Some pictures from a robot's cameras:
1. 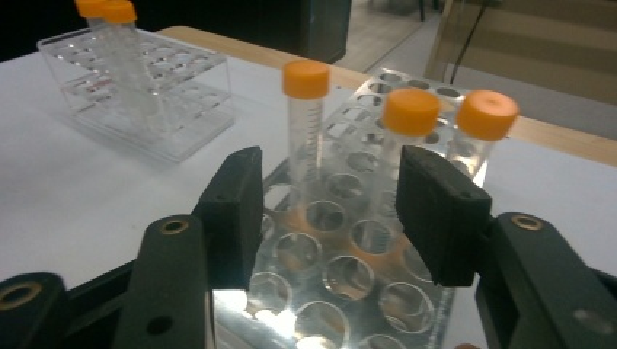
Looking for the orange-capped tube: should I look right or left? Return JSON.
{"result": "right"}
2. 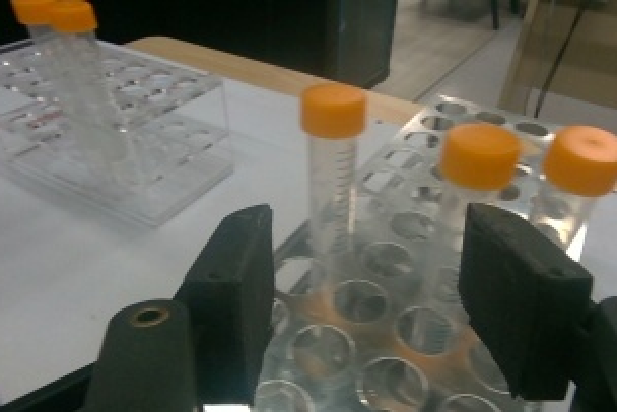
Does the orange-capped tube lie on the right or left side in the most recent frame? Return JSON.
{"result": "right"}
